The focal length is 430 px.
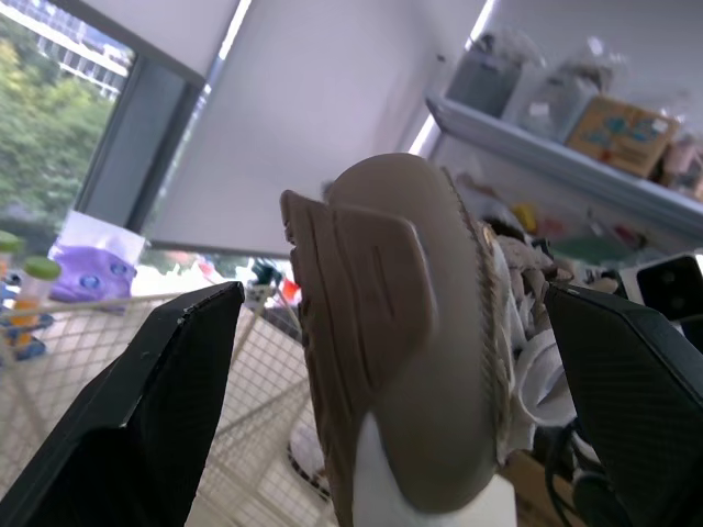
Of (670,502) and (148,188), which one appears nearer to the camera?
(670,502)

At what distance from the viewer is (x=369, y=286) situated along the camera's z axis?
0.101 m

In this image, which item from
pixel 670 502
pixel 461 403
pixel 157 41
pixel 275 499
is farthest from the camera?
pixel 157 41

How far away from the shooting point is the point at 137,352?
2.66 inches

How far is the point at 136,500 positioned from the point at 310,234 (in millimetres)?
67

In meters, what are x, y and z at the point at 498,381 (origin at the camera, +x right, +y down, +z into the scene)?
(0.033, 0.028, 0.098)

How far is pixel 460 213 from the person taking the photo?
0.353 feet

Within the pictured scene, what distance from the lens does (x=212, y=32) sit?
0.962 m

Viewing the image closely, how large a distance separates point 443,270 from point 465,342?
0.65 inches

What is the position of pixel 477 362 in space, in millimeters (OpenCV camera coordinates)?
(27, 23, 95)

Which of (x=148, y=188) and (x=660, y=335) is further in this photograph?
(x=148, y=188)

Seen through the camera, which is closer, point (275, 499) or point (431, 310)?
point (431, 310)

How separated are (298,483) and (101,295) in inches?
15.85

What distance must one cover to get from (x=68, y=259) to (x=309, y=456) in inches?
17.95

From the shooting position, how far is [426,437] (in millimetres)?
90

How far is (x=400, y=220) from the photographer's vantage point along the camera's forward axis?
0.102m

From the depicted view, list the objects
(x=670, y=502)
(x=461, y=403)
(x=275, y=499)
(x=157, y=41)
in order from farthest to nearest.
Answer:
(x=157, y=41) > (x=275, y=499) > (x=461, y=403) > (x=670, y=502)

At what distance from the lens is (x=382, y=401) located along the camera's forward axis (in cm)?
9.3

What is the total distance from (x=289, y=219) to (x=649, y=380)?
3.37 inches

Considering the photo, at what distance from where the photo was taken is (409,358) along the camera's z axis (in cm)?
9.3

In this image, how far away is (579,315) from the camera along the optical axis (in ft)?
0.287

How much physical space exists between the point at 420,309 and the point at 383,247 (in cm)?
1.7

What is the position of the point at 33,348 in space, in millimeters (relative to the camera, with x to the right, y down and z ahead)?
(-342, 97, 457)
